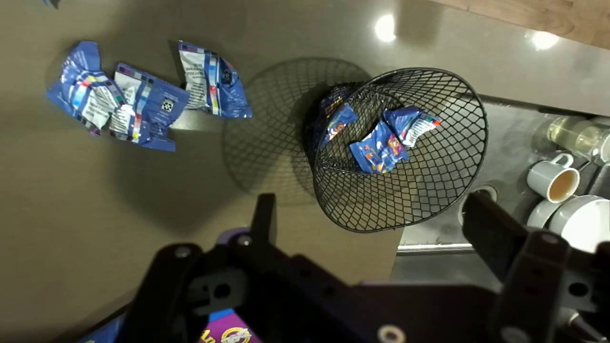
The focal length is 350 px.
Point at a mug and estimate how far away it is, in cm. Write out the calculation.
Location: (555, 178)
Edges: (546, 199), (558, 164)
Apparent size = √((558 − 546)² + (199 − 164)²) = 37 px
True size ≈ 8.5 cm
Distance from the camera = focal length × true size / apparent size = 350 × 8.5 / 37 = 80.4 cm
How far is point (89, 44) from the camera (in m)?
0.321
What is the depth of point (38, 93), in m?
0.328
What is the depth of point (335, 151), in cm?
44.5
